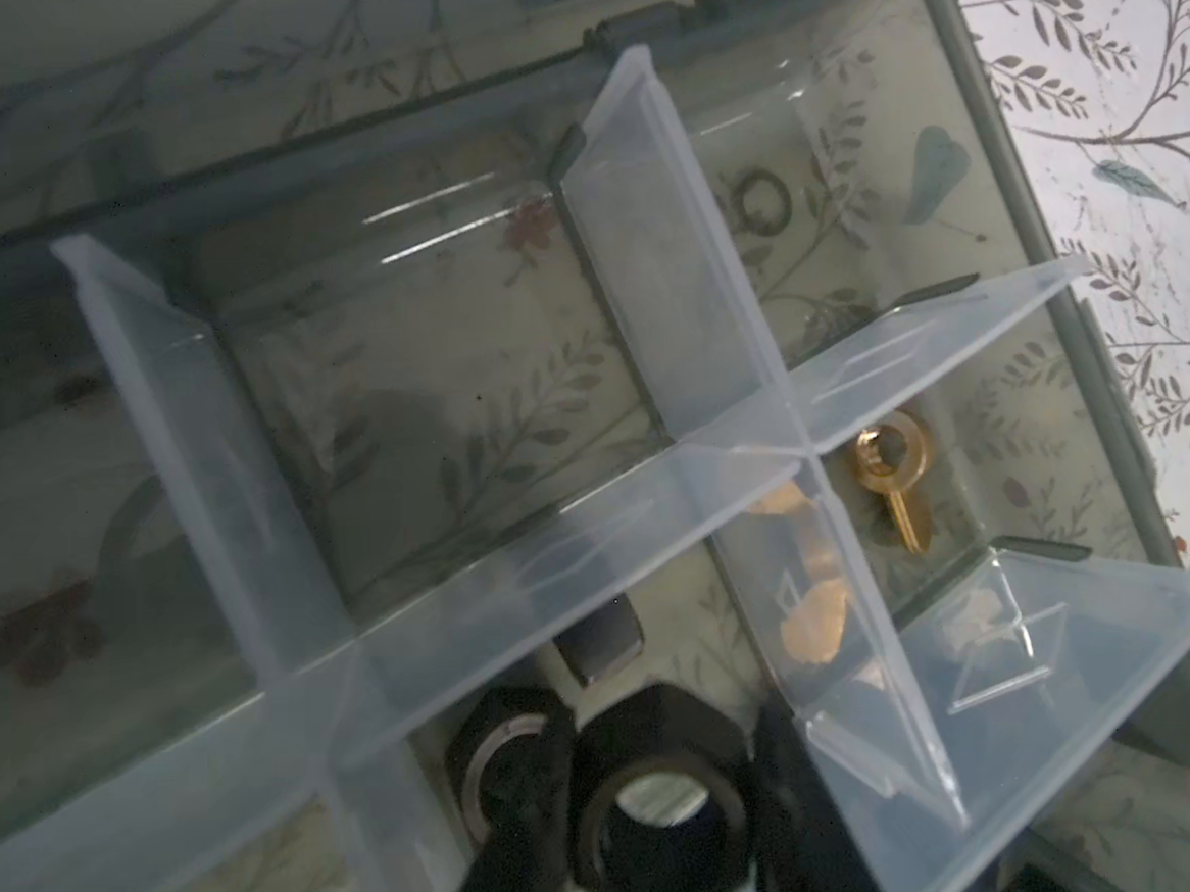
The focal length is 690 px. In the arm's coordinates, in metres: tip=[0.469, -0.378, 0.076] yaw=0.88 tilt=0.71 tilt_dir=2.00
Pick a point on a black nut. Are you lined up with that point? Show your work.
Black nut: pixel (660, 875)
Where the gripper would land if lowered straight down: (660, 751)
Error right in the picture ≈ -0.002 m
Error up in the picture ≈ -0.012 m
Picture right, in the arm's axes = (cos(yaw), sin(yaw)) = (cos(0.88), sin(0.88)) = (0.637, 0.771)
Picture up, in the arm's axes = (-sin(yaw), cos(yaw)) = (-0.771, 0.637)
Move = error right × picture right + error up × picture up = -0.002 × (0.637, 0.771) + (-0.012) × (-0.771, 0.637) = (0.008, -0.009) m
Goal = tip + move = (0.469, -0.378) + (0.008, -0.009) = (0.477, -0.387) m
Distance to move = √(0.008² + (-0.009)²) = 0.012 m
Lined up (within 0.02 m)? 0.012 < 0.02, so yes
